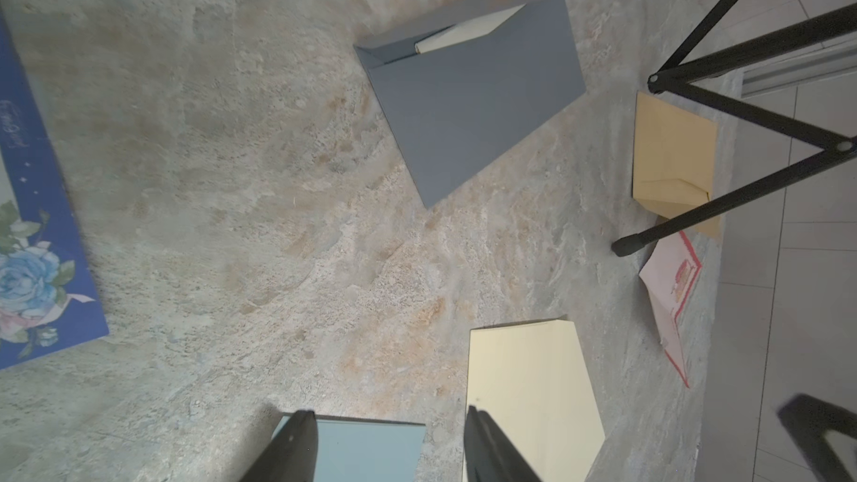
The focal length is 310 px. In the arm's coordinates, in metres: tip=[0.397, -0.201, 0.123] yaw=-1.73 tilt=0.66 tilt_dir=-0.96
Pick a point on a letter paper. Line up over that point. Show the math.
Letter paper: pixel (466, 30)
Where the gripper would land: (303, 328)
Error right in the picture: about 0.115 m
Error up in the picture: about 0.190 m
Picture right, in the arm's axes = (cos(yaw), sin(yaw)) = (cos(-1.73), sin(-1.73)) = (-0.159, -0.987)
Picture up, in the arm's axes = (-sin(yaw), cos(yaw)) = (0.987, -0.159)
Move = error right * picture right + error up * picture up = 0.115 * (-0.159, -0.987) + 0.190 * (0.987, -0.159) = (0.169, -0.144) m
New position = tip + move = (0.397, -0.201) + (0.169, -0.144) = (0.566, -0.345) m
Distance to move = sqrt(0.169^2 + (-0.144)^2) = 0.222 m
Lined up before moving (within 0.02 m)? 0.222 >= 0.02, so no
